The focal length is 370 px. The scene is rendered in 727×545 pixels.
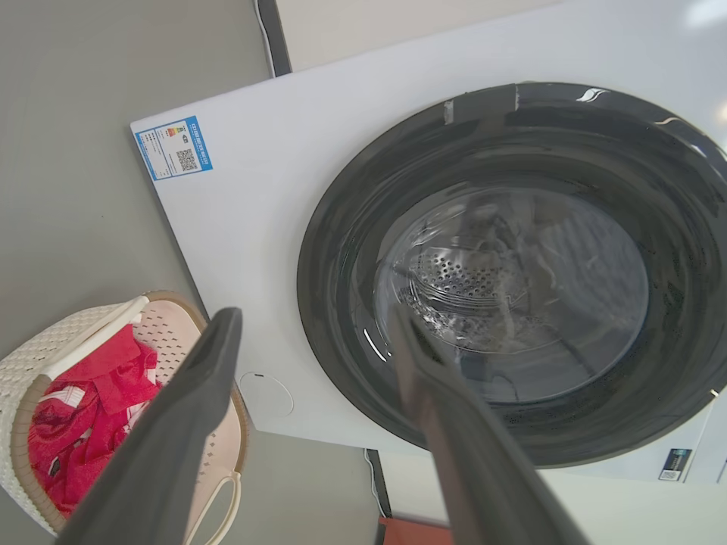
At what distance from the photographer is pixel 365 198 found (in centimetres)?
32.9

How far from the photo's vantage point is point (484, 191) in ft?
1.096

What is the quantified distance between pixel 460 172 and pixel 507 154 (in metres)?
0.037

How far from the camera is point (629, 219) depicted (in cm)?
32.5

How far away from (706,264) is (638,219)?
59mm

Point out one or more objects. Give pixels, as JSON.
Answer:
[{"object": "basket", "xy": [0, 385]}]

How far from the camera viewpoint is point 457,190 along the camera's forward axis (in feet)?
1.086

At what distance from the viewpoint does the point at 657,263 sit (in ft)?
1.089

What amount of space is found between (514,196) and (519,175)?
22 millimetres

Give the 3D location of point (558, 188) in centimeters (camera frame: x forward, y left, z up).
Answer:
(32.4, -16.2, 7.1)

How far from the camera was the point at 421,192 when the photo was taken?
0.330m

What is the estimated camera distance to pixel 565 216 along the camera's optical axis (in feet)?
1.118

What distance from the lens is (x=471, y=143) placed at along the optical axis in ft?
0.970

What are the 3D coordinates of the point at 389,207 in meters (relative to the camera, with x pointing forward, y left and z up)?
(0.337, -0.023, 0.059)
